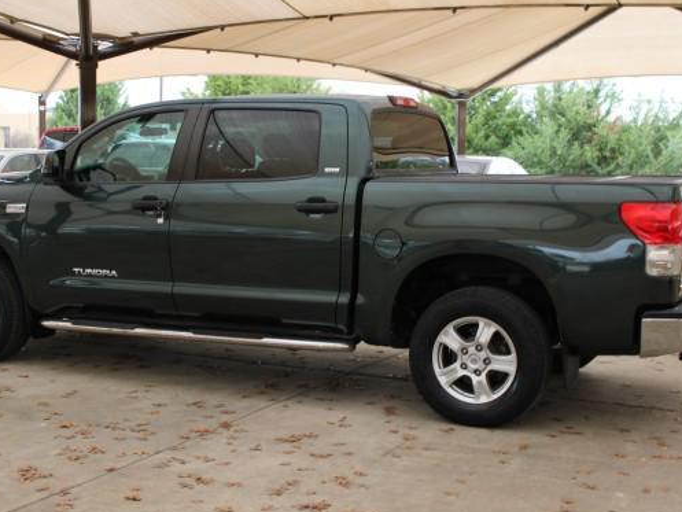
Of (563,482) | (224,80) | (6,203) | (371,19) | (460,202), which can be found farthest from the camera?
(224,80)

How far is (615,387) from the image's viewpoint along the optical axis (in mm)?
7724

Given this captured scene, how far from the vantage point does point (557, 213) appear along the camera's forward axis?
613 centimetres

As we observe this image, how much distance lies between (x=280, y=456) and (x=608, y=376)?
3295mm

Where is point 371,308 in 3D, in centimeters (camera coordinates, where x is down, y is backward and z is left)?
(31, -661, -18)

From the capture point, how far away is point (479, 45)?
20341 millimetres

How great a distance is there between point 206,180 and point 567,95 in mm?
35307

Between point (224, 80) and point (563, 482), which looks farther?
point (224, 80)

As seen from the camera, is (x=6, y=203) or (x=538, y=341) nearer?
(x=538, y=341)

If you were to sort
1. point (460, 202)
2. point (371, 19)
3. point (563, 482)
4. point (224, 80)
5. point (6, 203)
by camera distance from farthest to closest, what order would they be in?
point (224, 80), point (371, 19), point (6, 203), point (460, 202), point (563, 482)

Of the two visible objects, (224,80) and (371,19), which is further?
(224,80)

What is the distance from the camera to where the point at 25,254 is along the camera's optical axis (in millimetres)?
7705

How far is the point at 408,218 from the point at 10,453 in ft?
8.46

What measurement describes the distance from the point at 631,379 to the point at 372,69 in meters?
16.4

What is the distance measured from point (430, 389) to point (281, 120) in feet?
6.54

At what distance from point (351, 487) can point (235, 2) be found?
12.9 m

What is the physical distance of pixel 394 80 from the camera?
26034 mm

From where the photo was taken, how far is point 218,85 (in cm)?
6108

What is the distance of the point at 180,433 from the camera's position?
20.2 ft

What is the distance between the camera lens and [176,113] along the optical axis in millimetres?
7405

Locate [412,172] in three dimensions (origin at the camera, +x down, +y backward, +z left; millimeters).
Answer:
(-554, -7310, -472)

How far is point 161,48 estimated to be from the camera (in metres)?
24.5

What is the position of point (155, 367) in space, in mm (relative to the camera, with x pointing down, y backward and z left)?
(819, -8075, 1364)
